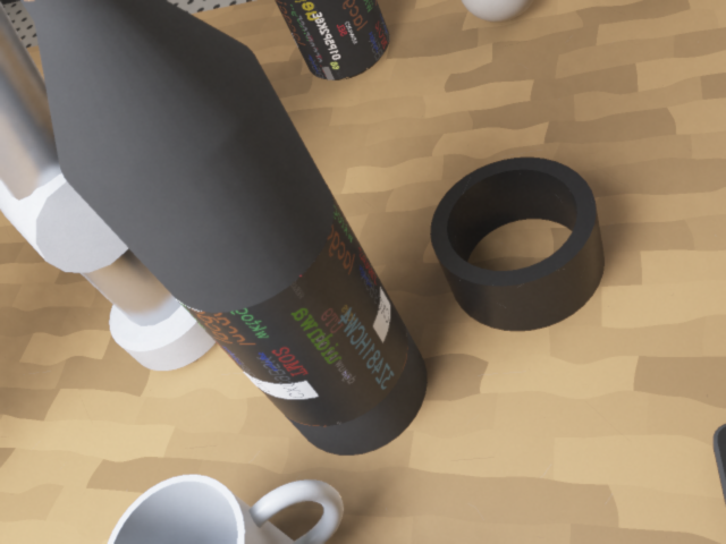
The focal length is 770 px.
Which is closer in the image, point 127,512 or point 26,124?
point 127,512

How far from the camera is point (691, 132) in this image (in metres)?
0.503

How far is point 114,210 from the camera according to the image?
0.936 feet

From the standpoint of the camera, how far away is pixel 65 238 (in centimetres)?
42.8

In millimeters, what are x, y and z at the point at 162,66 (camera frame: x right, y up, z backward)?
(-68, 70, -263)

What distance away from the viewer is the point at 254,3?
2.601 feet

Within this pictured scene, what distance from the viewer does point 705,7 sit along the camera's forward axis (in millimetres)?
567

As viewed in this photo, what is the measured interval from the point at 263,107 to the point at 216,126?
2.5cm

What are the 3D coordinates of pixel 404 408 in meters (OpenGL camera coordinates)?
(0.023, -0.077, -0.435)

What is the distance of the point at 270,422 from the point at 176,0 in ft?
7.710

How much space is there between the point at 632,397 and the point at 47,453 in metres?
0.383

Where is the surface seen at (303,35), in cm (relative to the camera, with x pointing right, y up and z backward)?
(-4.9, 19.3, -63.0)

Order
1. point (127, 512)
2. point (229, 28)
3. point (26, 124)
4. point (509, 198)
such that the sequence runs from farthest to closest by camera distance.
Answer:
point (229, 28), point (509, 198), point (26, 124), point (127, 512)

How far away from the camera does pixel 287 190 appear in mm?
308

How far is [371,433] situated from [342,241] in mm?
132

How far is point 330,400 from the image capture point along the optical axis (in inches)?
15.62

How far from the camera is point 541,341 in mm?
450

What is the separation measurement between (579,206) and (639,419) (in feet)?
0.399

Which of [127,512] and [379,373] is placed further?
[379,373]

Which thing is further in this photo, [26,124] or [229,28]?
[229,28]

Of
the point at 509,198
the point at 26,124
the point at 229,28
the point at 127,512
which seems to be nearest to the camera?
the point at 127,512

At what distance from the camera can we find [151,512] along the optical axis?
0.378m

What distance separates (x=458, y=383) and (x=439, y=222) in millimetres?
97
